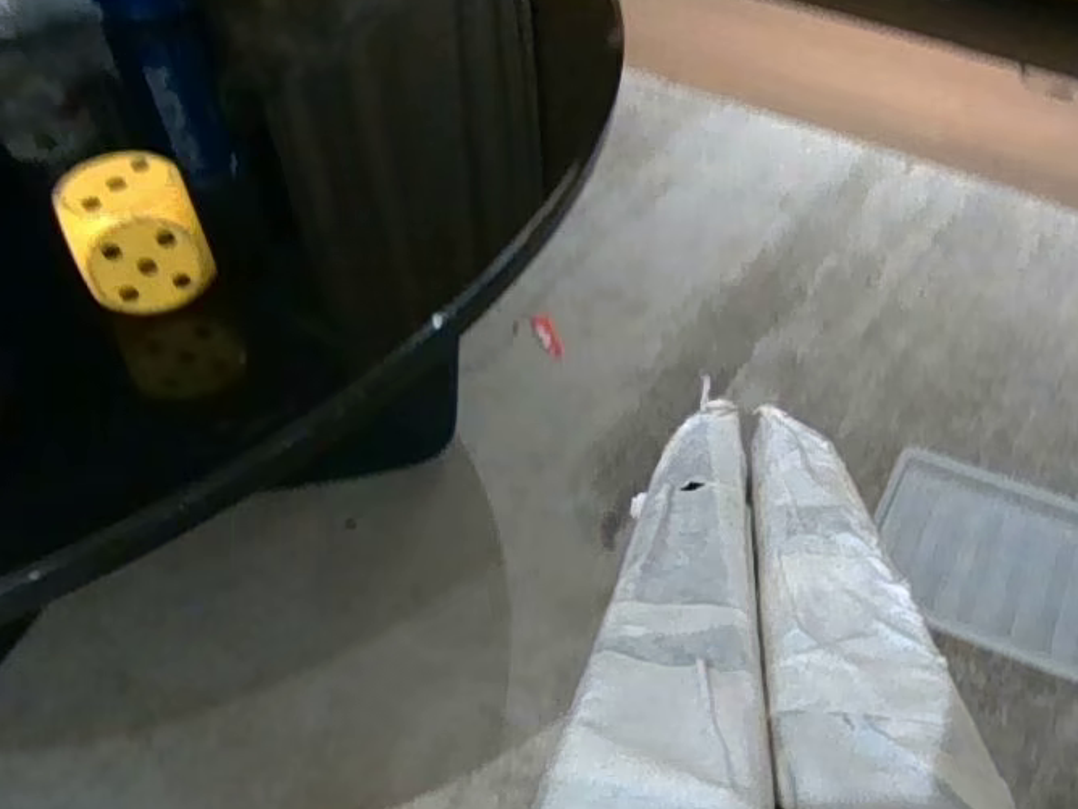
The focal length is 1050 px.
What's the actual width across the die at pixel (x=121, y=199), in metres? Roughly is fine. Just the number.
0.05
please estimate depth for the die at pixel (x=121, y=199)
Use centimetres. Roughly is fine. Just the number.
43
